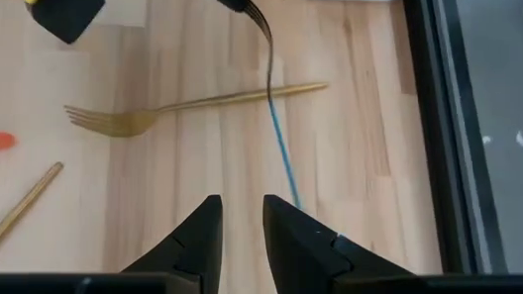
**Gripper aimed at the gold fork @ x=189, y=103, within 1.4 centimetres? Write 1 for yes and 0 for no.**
0

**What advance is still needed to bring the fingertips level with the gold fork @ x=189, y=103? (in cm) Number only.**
16.0

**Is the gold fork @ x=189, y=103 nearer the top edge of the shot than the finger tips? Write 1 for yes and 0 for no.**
1

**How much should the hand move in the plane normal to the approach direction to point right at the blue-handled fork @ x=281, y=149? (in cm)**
4.3 to the right, 3.6 down

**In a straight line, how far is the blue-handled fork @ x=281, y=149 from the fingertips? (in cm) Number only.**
16.3

